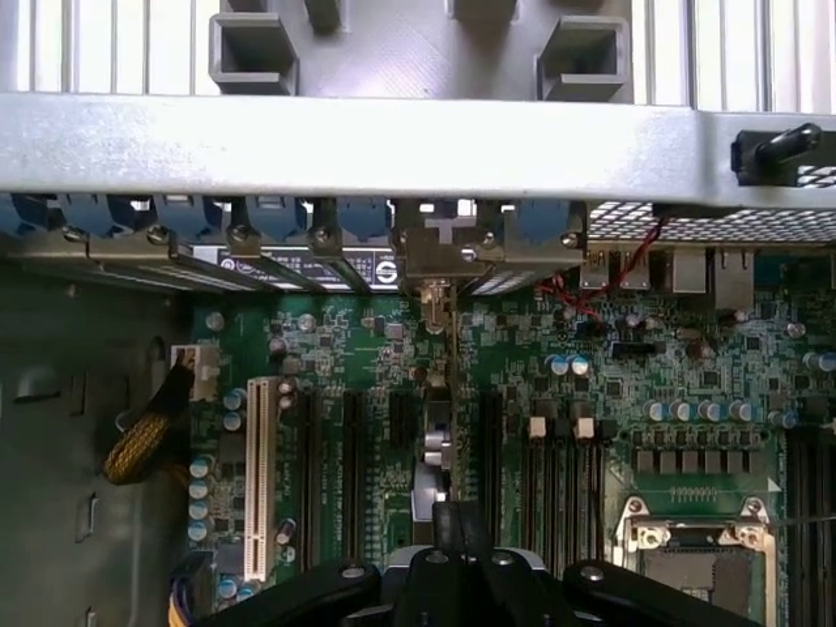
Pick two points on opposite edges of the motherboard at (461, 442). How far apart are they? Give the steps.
True size ≈ 27.7 cm
Edges: (191, 437), (788, 449)
Size in pixels = √((788 − 191)² + (449 − 437)²) = 597 px
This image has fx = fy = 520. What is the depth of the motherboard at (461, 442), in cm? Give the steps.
Distance from the camera = focal length × true size ÷ size in pixels = 520 × 27.7 ÷ 597 = 24.1 cm
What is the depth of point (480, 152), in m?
0.085
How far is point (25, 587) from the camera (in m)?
0.144
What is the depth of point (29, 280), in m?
0.143
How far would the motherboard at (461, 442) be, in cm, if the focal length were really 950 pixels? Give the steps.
Distance from the camera = focal length × true size ÷ size in pixels = 950 × 27.7 ÷ 597 = 44.1 cm
